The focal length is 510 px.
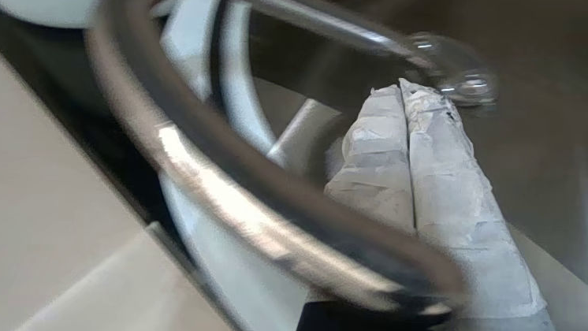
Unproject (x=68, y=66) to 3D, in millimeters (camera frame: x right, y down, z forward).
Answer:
(-171, -77, 409)

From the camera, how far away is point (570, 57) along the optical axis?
11.30 inches

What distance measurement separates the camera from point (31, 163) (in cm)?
35.0

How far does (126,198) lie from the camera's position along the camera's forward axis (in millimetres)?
317

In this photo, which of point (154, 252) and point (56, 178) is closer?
point (154, 252)

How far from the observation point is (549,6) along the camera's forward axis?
0.30 m

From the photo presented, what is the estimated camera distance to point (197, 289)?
0.27m

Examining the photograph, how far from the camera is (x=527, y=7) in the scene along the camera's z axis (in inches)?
11.99

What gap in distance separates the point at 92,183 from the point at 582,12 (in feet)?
1.07

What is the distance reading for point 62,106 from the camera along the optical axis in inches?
14.99

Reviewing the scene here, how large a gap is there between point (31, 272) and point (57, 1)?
211mm

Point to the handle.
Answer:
(196, 172)

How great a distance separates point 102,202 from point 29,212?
4.4 cm

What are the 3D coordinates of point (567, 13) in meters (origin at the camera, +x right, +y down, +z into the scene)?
(0.174, -0.096, 0.296)

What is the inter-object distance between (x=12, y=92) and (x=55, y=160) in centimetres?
9.4

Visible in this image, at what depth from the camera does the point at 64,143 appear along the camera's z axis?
14.00 inches
